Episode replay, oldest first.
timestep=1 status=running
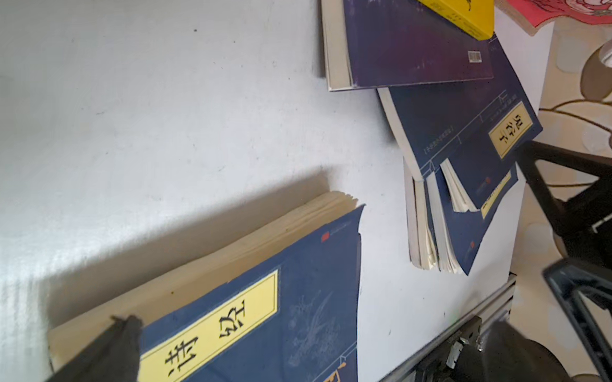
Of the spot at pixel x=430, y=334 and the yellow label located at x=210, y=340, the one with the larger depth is the spot at pixel x=430, y=334.
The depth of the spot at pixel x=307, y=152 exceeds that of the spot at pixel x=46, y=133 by 0.102 m.
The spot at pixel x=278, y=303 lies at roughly 0.220 m from the camera.
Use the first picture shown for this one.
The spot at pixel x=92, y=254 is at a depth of 0.169 m.
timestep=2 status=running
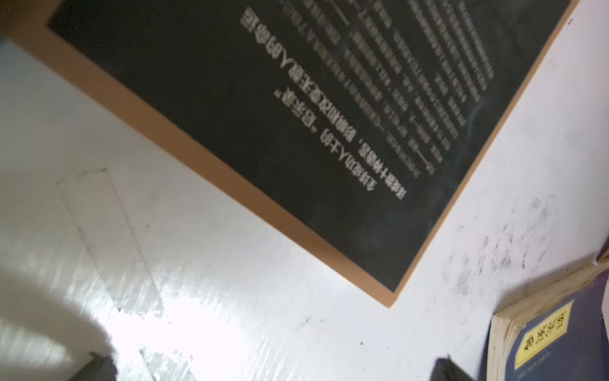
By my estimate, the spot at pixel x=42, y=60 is 0.059 m from the camera.
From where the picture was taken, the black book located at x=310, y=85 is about 0.092 m away.
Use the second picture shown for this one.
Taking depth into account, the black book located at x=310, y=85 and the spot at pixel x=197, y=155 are 0.037 m apart.
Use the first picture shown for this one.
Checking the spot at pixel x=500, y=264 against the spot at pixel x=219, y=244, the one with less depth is the spot at pixel x=219, y=244.
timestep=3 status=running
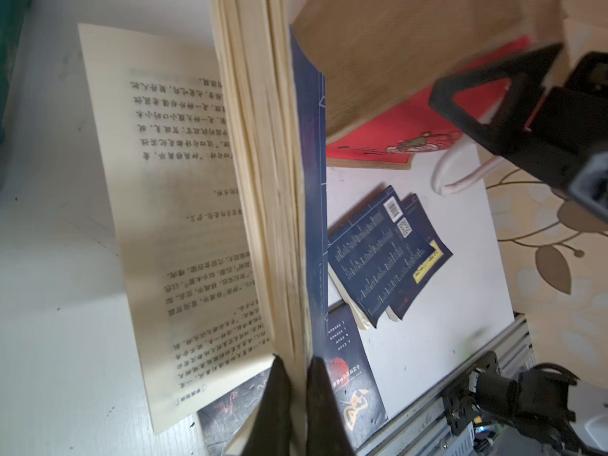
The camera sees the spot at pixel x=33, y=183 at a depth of 0.207 m.
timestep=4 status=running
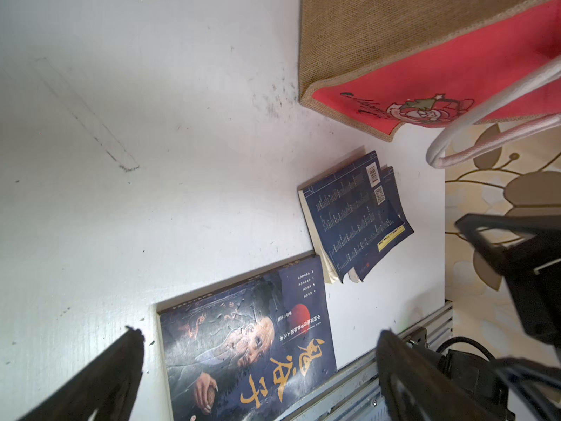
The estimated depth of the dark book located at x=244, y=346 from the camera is 0.243 m.
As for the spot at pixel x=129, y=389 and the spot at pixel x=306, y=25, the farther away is the spot at pixel x=306, y=25.
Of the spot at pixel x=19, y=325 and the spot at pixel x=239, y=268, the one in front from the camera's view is the spot at pixel x=19, y=325.
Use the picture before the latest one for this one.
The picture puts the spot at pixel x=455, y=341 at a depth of 0.486 m.
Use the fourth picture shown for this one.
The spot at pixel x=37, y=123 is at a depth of 0.149 m.
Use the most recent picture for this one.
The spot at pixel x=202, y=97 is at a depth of 0.229 m.
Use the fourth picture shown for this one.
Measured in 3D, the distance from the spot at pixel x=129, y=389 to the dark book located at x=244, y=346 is 0.179 m.
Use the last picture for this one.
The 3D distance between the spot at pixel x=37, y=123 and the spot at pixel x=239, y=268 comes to 0.202 m.
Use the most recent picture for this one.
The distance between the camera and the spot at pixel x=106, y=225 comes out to 0.175 m.
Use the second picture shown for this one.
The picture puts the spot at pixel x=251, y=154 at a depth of 0.087 m.
